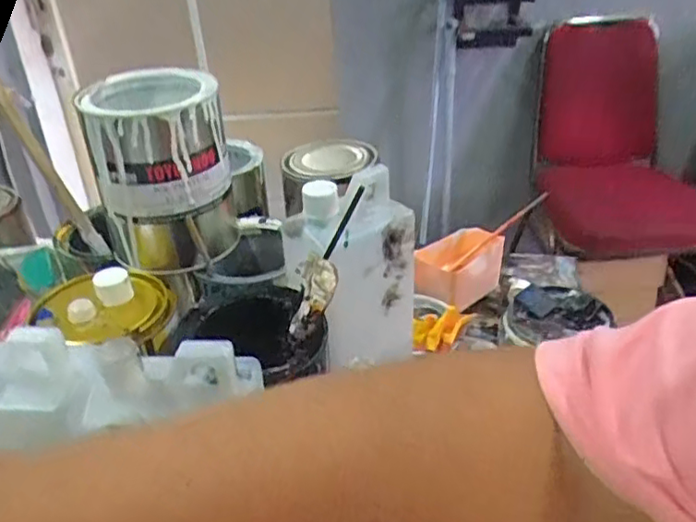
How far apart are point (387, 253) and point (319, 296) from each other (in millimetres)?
94

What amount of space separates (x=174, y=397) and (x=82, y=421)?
0.053 meters

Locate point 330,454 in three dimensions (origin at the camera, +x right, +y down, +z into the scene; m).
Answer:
(-0.006, 0.065, 0.217)

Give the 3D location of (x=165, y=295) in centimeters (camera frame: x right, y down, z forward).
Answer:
(-14.7, 2.8, 52.0)

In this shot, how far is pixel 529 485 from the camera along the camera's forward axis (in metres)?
0.248

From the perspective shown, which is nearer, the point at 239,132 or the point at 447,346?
the point at 447,346

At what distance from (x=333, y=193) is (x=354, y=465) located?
278 millimetres

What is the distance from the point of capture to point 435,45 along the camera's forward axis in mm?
1633

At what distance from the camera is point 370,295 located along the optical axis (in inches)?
20.94

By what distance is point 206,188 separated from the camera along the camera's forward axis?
50.6 cm

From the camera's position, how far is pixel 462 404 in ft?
0.816

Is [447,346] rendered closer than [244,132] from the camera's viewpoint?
Yes

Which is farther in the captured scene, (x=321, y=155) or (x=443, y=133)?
(x=443, y=133)

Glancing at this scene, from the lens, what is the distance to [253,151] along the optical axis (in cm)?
72.9

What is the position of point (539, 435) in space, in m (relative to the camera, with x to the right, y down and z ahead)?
(0.075, 0.068, 0.252)

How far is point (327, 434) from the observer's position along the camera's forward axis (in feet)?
0.728

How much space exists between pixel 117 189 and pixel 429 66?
141.0cm

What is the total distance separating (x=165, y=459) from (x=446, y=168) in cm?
274.9

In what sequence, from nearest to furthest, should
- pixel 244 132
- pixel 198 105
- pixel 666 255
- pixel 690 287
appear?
pixel 198 105
pixel 244 132
pixel 666 255
pixel 690 287

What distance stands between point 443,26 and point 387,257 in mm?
1180

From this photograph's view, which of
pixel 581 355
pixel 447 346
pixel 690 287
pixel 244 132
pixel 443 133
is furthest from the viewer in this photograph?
pixel 443 133

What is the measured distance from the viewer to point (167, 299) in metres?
0.520

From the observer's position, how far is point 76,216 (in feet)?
2.028
